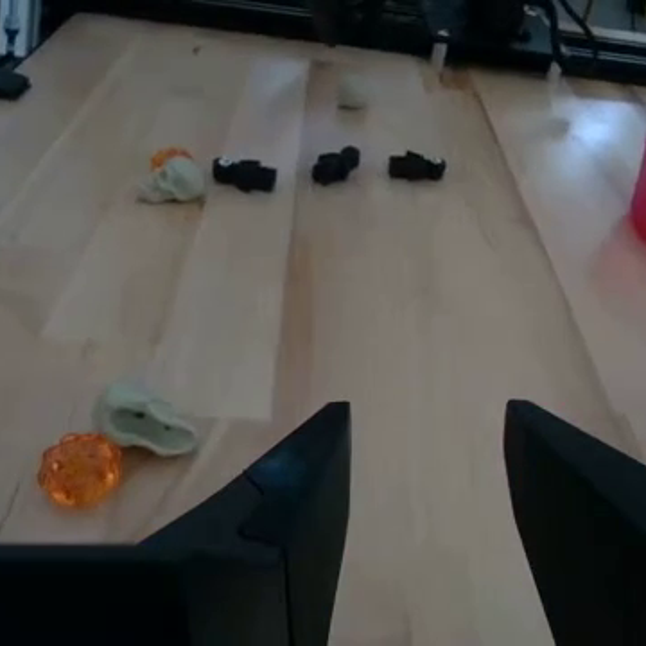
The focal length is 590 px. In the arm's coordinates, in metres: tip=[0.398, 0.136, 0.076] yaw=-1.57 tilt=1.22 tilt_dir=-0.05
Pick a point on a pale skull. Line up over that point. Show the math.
Pale skull: pixel (171, 173)
Going straight down, the gripper lands at: (364, 620)
Gap right in the picture ≈ -0.106 m
Gap up in the picture ≈ 0.208 m
Picture right, in the arm's axes = (cos(yaw), sin(yaw)) = (cos(-1.57), sin(-1.57)) = (0.001, -1.000)
Picture up, in the arm's axes = (-sin(yaw), cos(yaw)) = (1.000, 0.001)
Move = gap right × picture right + gap up × picture up = -0.106 × (0.001, -1.000) + 0.208 × (1.000, 0.001) = (0.208, 0.106) m
Goal = tip + move = (0.398, 0.136) + (0.208, 0.106) = (0.606, 0.242) m
Length of the move = √(0.208² + 0.106²) = 0.233 m
Lined up to begin with (within 0.02 m)? 0.233 ≥ 0.02, so no
